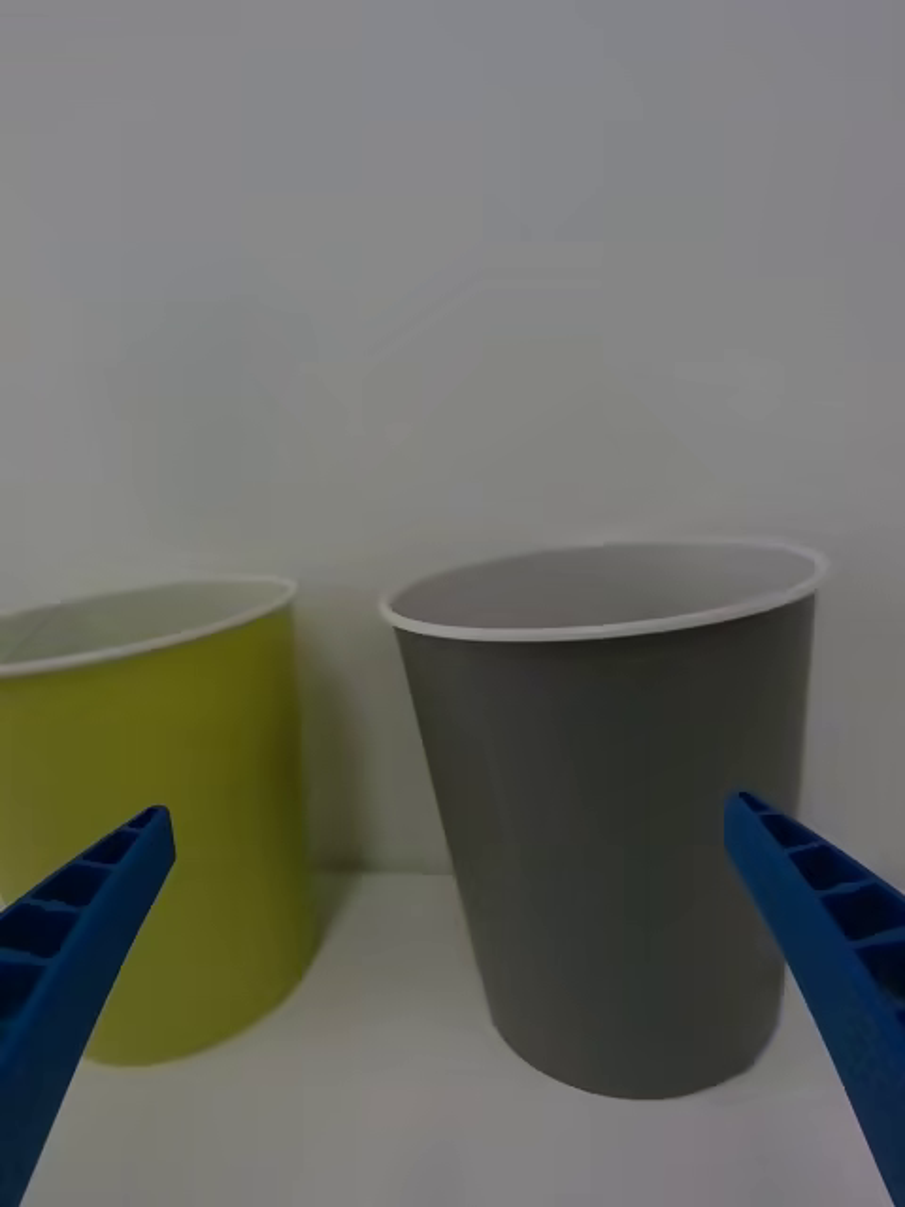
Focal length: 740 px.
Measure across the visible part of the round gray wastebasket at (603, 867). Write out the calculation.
Actual size: about 28.6 cm
Endpoints: (603, 540), (603, 1094)
Size in the image = 1094 - 540 = 554 px
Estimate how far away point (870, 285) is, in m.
0.38
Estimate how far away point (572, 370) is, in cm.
42.1
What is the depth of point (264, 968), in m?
0.41
